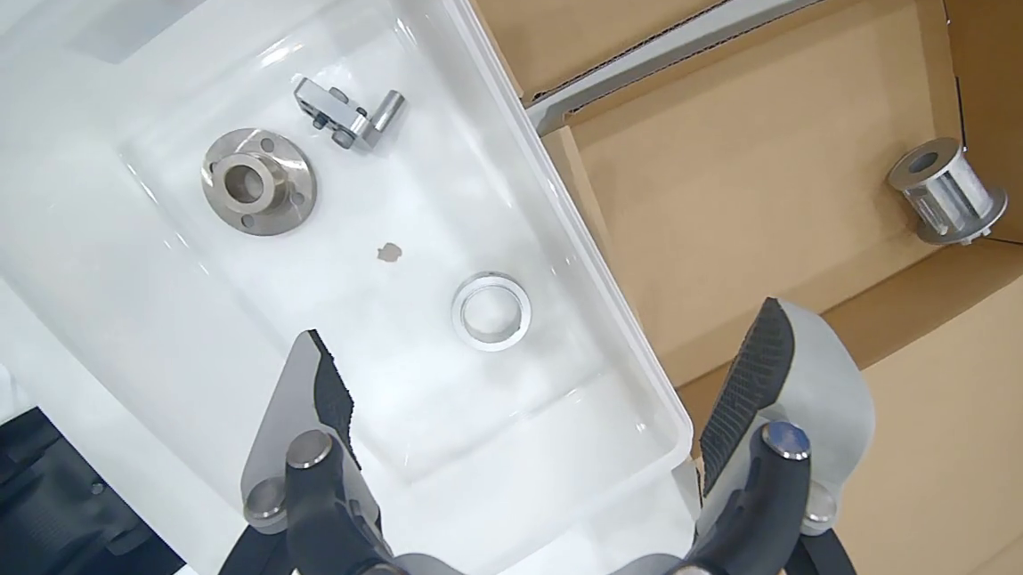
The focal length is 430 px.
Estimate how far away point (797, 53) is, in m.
0.268
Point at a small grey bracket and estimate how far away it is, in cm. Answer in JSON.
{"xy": [353, 114], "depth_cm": 21.5}
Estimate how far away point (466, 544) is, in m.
0.320
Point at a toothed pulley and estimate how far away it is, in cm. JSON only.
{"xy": [948, 192], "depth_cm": 26.5}
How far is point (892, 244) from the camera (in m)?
0.320
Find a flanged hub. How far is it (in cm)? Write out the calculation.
Pixel: (256, 181)
Opposite edges: (259, 129), (259, 236)
Apparent size = 236 − 129 = 107 px
Real size ≈ 5.7 cm
Distance = focal length × real size ÷ apparent size = 430 × 5.7 ÷ 107 = 22.9 cm
